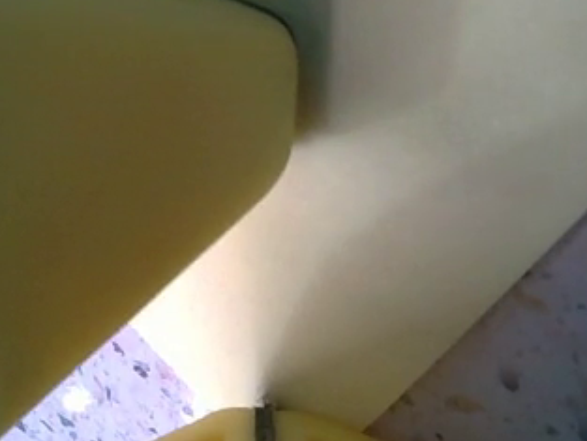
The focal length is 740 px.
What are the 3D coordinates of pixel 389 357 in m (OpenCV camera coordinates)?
(0.010, 0.014, 0.080)

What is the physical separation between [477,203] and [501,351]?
0.01 metres

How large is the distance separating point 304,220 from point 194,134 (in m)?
0.03

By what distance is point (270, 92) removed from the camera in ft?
0.21

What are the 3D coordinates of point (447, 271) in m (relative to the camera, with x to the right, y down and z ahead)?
(0.015, 0.005, 0.071)

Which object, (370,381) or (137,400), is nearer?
(370,381)

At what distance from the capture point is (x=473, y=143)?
0.06m

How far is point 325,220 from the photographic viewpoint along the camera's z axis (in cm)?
7.7

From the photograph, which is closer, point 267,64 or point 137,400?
point 267,64

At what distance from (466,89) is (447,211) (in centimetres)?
1.2

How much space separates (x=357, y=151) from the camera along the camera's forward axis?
0.07 meters

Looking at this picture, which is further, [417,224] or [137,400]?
[137,400]

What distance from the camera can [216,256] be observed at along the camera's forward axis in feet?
0.29

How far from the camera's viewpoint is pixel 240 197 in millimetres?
65

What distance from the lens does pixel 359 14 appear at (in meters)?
0.07

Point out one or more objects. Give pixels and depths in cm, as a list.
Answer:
- paper (497, 2): 5.8 cm

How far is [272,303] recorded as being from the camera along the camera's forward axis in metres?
0.09

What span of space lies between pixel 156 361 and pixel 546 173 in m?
0.06
